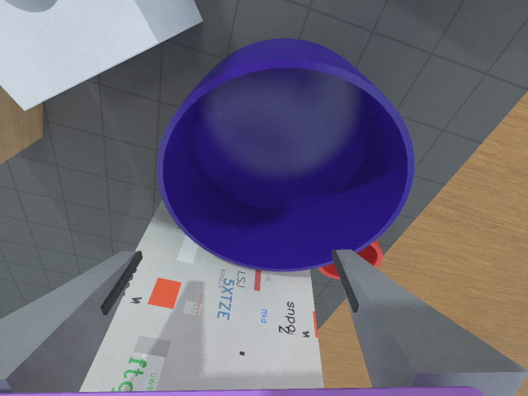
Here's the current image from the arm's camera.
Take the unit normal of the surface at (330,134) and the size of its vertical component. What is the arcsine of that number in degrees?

90

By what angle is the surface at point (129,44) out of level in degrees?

0

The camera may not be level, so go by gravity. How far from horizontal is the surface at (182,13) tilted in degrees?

90

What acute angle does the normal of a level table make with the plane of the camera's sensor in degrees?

52

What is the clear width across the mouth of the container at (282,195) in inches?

5.2

